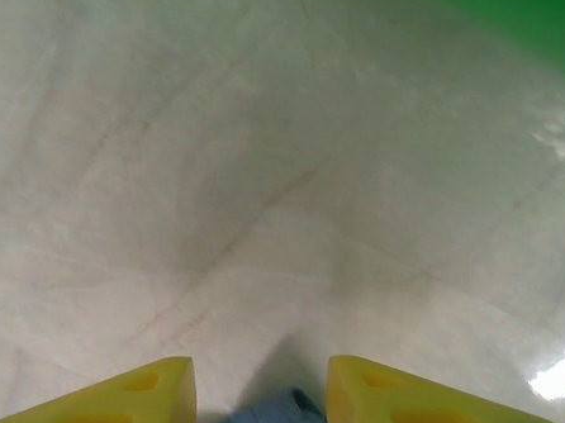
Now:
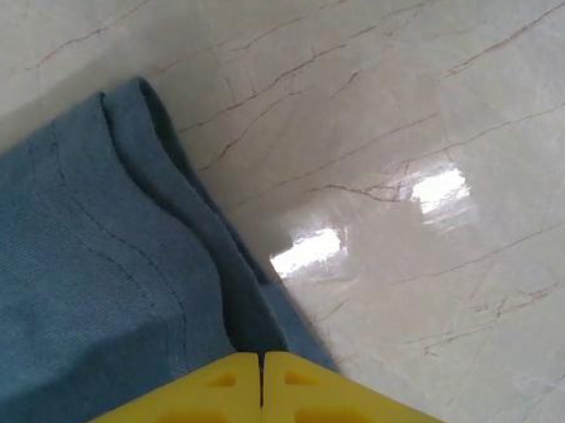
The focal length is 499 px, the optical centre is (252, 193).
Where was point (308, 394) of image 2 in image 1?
on the gripper
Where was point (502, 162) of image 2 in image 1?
out of view
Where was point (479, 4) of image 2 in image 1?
out of view
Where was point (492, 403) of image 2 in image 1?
out of view
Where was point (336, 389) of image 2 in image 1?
on the gripper
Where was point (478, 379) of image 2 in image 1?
out of view
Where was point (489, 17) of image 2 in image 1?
out of view
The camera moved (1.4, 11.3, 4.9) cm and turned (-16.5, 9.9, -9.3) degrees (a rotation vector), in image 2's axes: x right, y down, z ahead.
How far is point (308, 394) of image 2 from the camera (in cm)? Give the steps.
Same point in image 1: it moves with the camera, so can't triangulate
Estimated depth ≈ 7.3 cm
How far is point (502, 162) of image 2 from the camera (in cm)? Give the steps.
Same point in image 1: out of view, so can't triangulate
Estimated depth ≈ 11.3 cm
